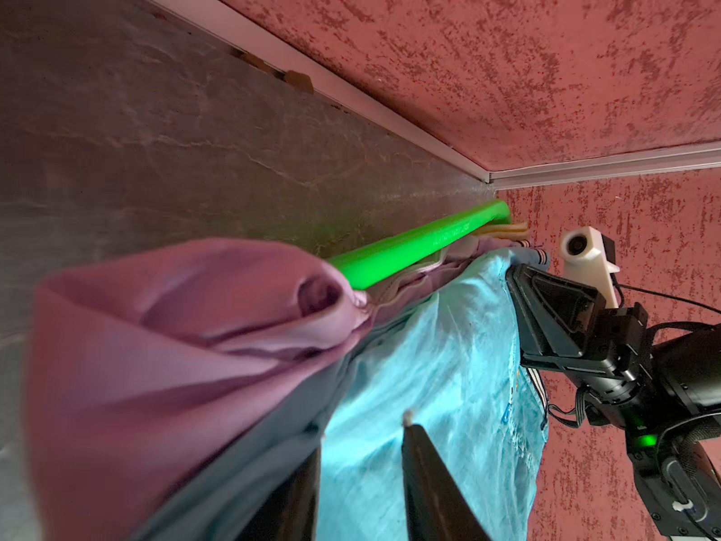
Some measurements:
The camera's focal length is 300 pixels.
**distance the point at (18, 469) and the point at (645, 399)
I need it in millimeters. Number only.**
439

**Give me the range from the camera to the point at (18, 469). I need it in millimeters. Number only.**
119

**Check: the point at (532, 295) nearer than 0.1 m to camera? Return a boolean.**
False

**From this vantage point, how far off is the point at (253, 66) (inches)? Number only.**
7.7

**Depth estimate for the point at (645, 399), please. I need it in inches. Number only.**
11.3

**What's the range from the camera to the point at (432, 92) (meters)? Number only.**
0.308

